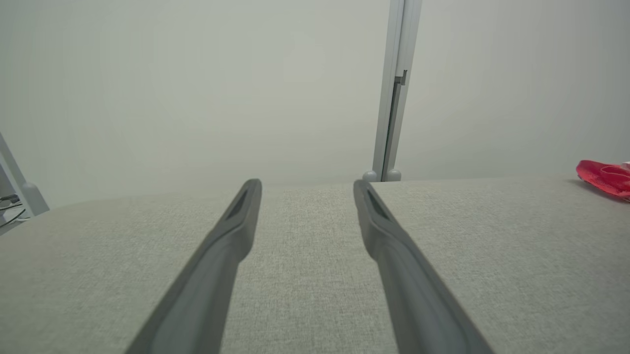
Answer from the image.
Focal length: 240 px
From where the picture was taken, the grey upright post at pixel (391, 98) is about 599 millimeters away.
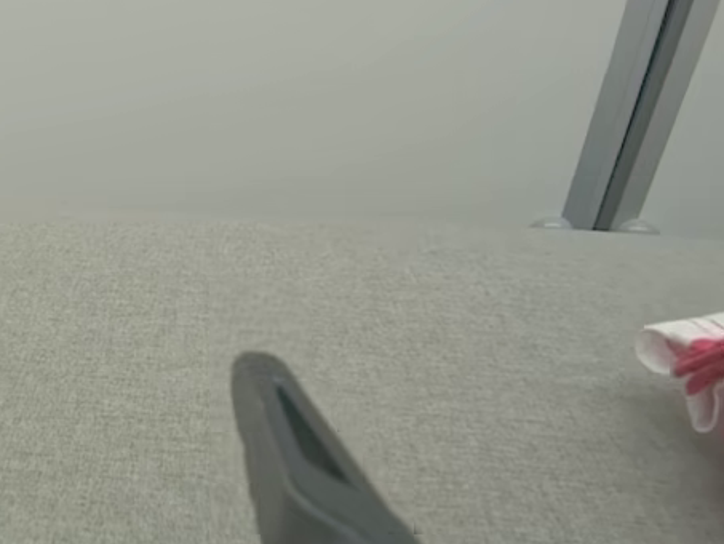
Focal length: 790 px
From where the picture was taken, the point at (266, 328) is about 312 millimeters away.
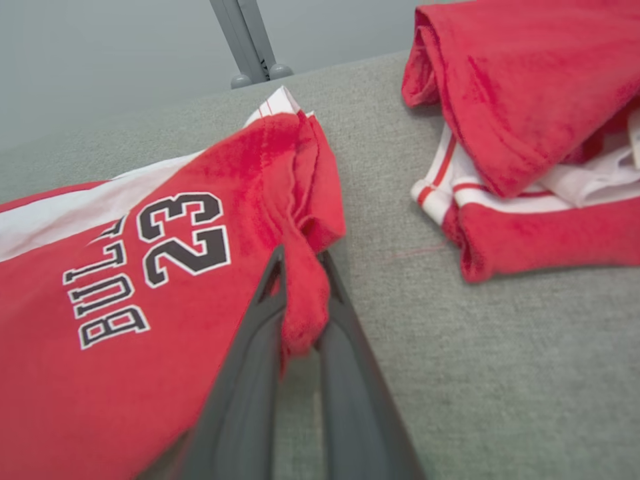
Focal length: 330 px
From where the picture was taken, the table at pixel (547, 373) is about 104 millimeters away.
